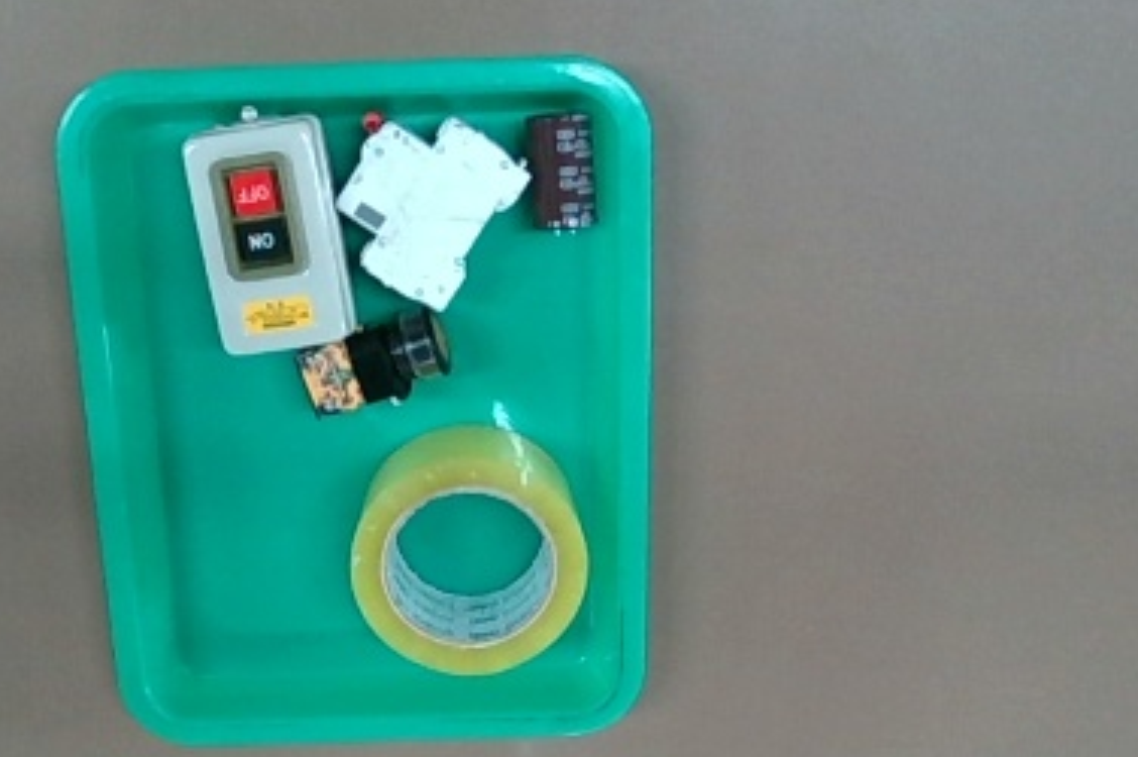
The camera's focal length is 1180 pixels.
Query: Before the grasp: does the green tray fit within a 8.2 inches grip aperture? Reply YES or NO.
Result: NO
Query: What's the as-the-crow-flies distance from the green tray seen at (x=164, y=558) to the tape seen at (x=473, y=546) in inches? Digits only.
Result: 6.1
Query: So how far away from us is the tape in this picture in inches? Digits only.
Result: 23.5
